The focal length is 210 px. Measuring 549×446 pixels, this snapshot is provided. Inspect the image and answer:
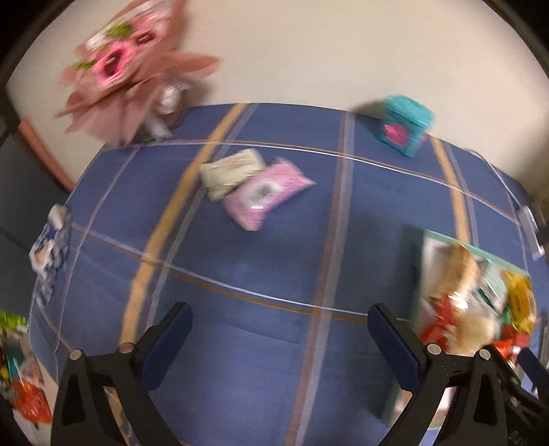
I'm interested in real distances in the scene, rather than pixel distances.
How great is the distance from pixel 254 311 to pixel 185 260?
4.21 inches

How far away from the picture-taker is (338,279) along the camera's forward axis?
222 mm

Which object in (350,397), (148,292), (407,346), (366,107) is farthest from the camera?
(366,107)

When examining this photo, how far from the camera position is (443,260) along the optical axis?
215mm

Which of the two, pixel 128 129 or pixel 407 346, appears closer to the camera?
pixel 407 346

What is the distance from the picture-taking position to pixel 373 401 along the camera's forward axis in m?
0.157

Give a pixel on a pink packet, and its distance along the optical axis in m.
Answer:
(264, 193), 0.235 m

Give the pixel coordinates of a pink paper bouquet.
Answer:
(130,71)

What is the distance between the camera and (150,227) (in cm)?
26.8

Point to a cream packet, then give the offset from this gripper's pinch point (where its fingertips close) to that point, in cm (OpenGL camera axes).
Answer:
[230, 169], offset (-6.6, 13.4, -14.8)

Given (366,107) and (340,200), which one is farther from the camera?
(366,107)

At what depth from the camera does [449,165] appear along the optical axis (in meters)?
0.290

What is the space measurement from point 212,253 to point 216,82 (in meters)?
0.388

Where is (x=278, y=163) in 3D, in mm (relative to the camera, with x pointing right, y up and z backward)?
(1, 100, -263)

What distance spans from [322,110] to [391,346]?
0.430 m

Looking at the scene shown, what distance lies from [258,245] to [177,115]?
1.220 ft

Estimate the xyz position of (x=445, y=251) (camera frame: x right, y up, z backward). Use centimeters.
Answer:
(22.7, -1.5, -21.8)

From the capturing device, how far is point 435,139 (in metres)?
0.328

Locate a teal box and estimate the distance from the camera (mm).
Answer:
(406, 128), 259 mm

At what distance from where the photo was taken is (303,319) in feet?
0.677

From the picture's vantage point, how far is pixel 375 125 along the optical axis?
1.120 feet
